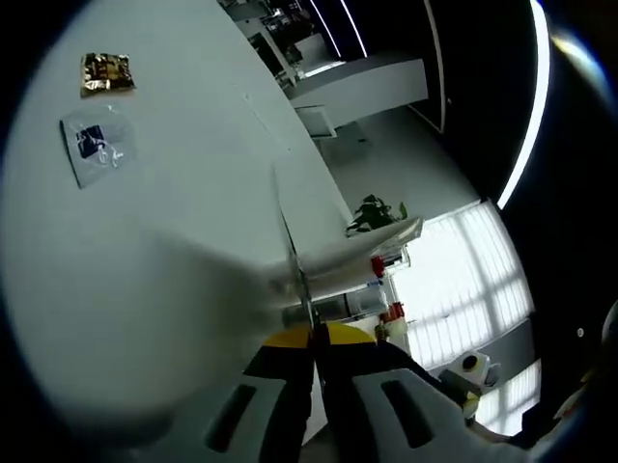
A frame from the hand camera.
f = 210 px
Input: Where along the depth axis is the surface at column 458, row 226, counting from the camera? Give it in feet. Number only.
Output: 7.1
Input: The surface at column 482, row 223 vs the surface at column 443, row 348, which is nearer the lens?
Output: surface at column 443, row 348
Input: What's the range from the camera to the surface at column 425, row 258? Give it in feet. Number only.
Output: 7.3
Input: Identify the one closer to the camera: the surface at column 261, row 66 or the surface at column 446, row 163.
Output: surface at column 261, row 66
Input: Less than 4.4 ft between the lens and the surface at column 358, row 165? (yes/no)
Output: No
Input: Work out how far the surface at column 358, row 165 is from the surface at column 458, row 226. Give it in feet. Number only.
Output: 5.8
